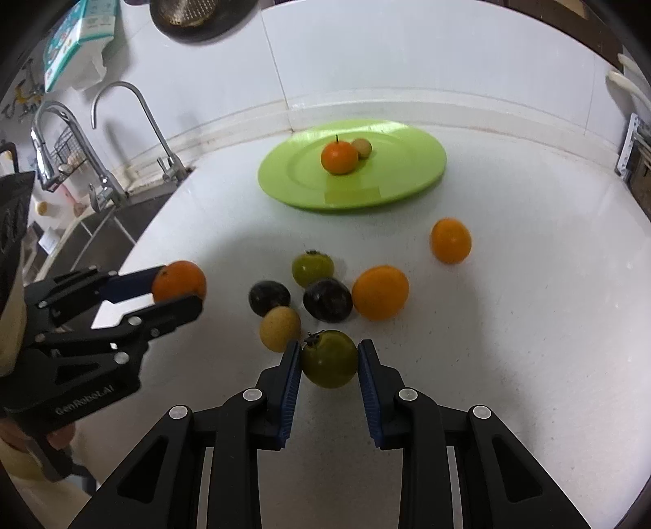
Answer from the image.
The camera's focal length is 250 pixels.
Tell me the distance from the viewpoint to point [477, 101]. Answer in m. Answer in JSON.
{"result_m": 0.28}
Is it point [149, 189] or point [397, 366] that's closer to the camera? Answer in JSON.
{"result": "point [397, 366]"}
Tell me how far into the scene point [489, 413] sits, measured from the camera. Answer in m. Answer in JSON.
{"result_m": 0.06}
Work out how far point [381, 377] is from the camera's viewpoint. Answer in m. Answer in JSON.
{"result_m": 0.09}
How far is point [337, 243] from me, looking through this camera (m)? Answer in JSON.
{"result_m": 0.21}
